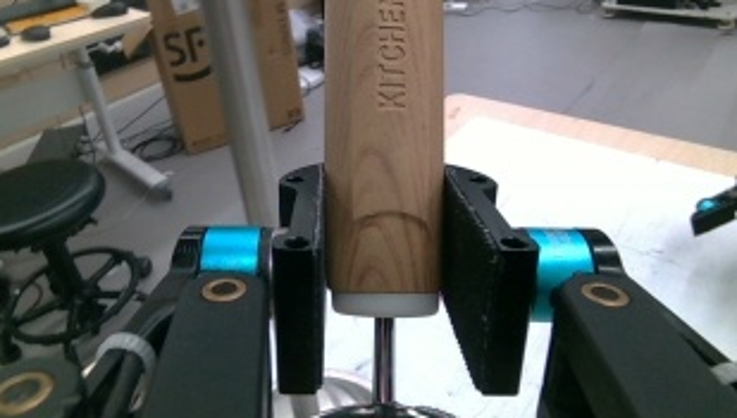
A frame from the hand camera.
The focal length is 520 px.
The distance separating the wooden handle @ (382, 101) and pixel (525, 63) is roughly 280.1 cm.
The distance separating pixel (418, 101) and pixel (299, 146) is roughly 201.0 cm.
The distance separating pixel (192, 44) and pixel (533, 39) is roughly 197.1 cm.
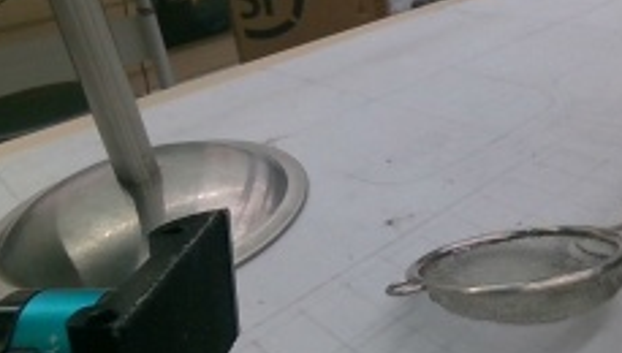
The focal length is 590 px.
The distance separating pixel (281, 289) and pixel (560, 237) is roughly 10.3 cm.
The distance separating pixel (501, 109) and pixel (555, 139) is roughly 5.2 cm.
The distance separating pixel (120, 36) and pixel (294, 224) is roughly 184.6 cm.
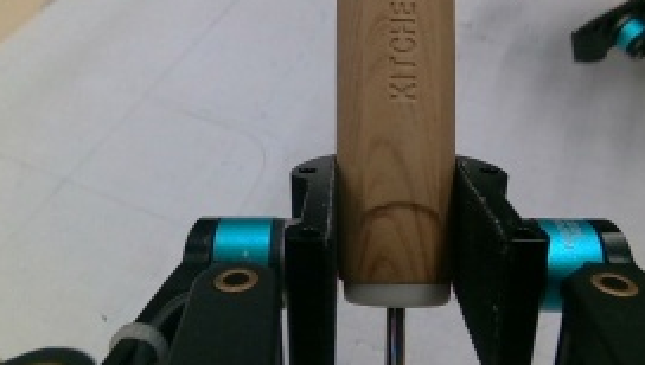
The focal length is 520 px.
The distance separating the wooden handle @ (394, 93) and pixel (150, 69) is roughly 27.4 cm.
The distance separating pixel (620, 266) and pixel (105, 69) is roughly 33.8 cm.
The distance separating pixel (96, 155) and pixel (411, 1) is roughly 24.3 cm.
